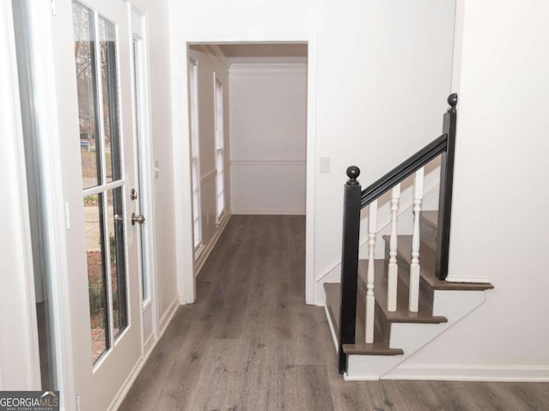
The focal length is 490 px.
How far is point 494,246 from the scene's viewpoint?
2.59m

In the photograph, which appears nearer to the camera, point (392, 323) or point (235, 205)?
point (392, 323)

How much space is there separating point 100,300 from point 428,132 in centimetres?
261

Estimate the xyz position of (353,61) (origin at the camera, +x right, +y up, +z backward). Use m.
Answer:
(0.58, 1.06, -3.59)

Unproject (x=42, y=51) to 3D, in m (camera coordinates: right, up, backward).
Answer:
(-0.80, 0.54, -1.69)

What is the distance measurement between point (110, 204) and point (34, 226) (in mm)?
682

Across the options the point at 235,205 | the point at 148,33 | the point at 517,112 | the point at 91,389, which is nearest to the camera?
the point at 91,389

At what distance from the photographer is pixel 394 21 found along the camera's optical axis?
140 inches

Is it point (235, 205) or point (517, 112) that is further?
point (235, 205)

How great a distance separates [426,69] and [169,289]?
251 cm

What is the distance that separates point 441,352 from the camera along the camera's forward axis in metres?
2.74

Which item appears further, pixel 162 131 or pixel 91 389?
pixel 162 131

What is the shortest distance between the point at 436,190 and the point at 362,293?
1.05 meters

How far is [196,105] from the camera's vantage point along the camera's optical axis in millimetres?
4972

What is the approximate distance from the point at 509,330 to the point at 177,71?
9.06 feet

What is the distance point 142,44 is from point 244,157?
16.4 ft

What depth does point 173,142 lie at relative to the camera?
12.0 feet

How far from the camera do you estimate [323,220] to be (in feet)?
12.4

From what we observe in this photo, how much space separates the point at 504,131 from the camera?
2.50 metres

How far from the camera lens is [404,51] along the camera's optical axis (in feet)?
11.7

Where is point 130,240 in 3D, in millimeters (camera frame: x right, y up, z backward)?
(-776, -189, -2620)

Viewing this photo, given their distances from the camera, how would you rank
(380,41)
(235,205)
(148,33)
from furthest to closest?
(235,205), (380,41), (148,33)

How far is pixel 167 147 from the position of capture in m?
3.50
